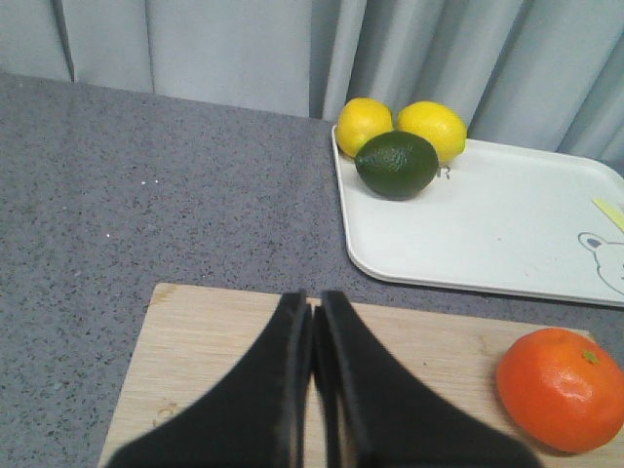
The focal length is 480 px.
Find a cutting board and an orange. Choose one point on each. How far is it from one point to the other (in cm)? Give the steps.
Cutting board: at (198, 331), depth ≈ 30.5 cm
Orange: at (560, 384), depth ≈ 27.0 cm
Gap in the image plane ≈ 21.2 cm
Depth gap = 30.5 - 27.0 = 3.5 cm
Distance = √(gap in the image plane² + depth gap²) = √(21.2² + 3.5²) = 21.5 cm
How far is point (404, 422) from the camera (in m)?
0.066
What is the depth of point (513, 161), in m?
0.616
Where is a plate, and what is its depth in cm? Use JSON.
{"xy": [508, 221], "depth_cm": 50.2}
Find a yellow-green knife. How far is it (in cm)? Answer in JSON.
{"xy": [607, 209], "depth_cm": 56.2}
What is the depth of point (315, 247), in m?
0.414
